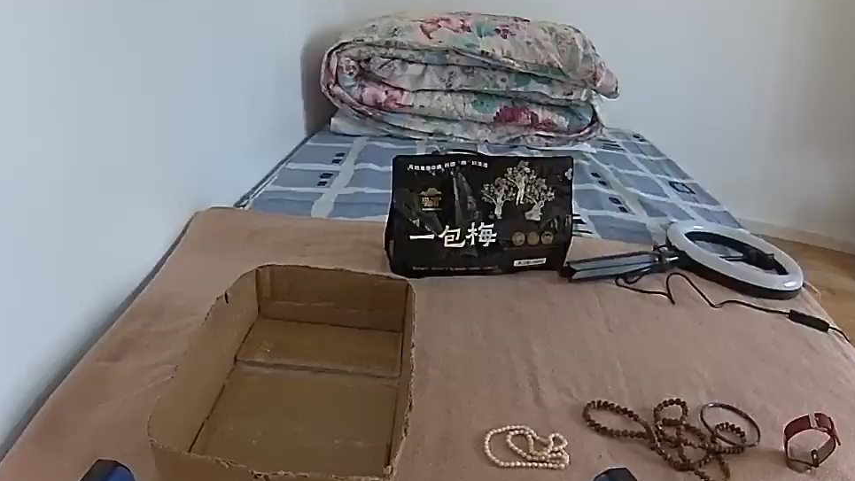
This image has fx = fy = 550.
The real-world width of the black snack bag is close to 5.9 inches.
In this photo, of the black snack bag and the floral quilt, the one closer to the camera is the black snack bag.
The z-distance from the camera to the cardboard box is 17.8 inches.
